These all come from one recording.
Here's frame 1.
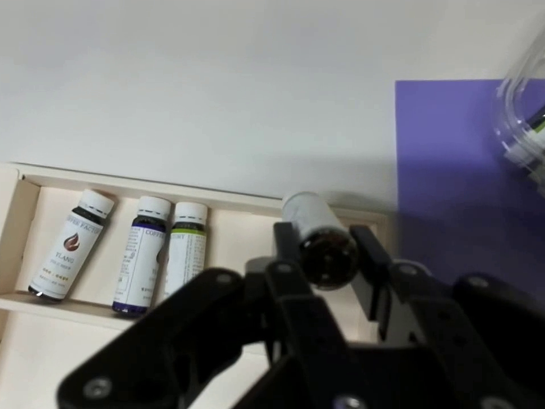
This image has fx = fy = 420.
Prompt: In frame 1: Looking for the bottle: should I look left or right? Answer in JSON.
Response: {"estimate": "left"}

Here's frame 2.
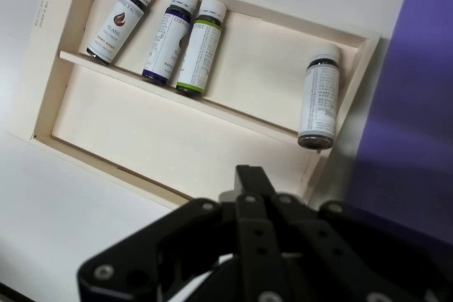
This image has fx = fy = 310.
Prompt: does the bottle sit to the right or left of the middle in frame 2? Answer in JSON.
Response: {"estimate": "right"}

